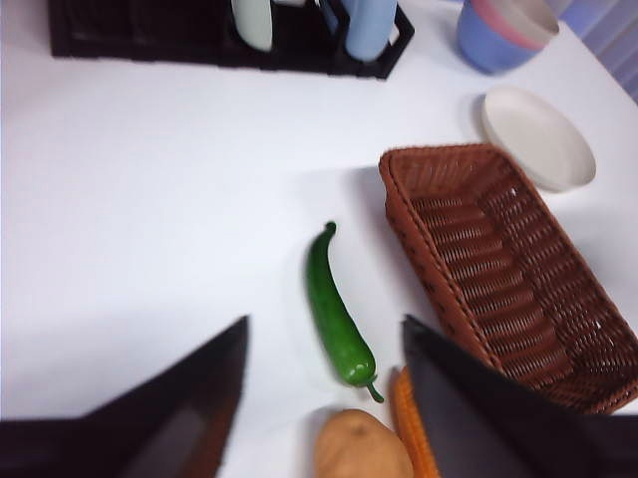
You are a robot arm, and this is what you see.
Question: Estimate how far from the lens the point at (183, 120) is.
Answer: 455 mm from the camera.

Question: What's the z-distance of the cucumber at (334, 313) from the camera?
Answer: About 370 mm.

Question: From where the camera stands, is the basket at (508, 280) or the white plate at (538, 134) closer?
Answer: It looks like the basket is nearer.

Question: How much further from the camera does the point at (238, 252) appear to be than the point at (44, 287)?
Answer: 75 mm.

